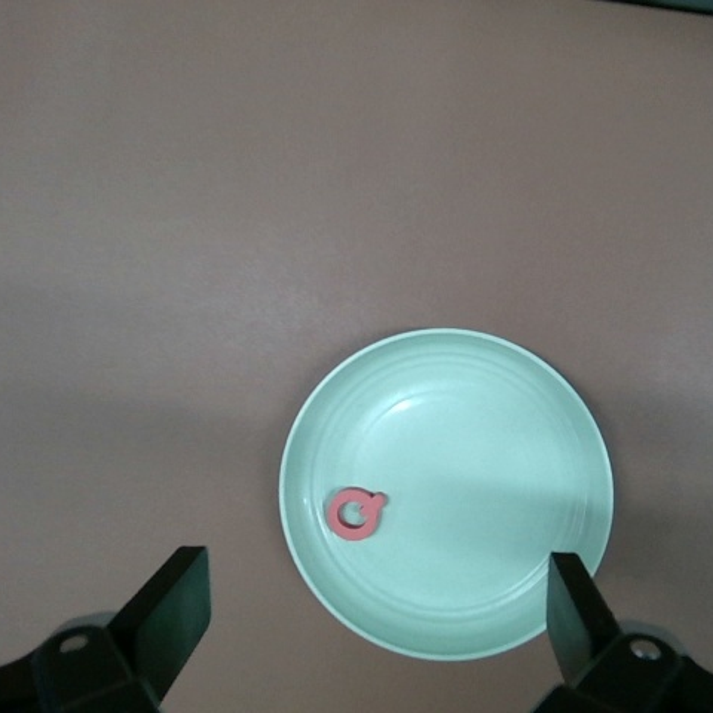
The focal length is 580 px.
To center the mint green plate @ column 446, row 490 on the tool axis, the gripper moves 29 millimetres right and 37 millimetres down.
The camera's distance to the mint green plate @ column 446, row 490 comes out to 366 millimetres.
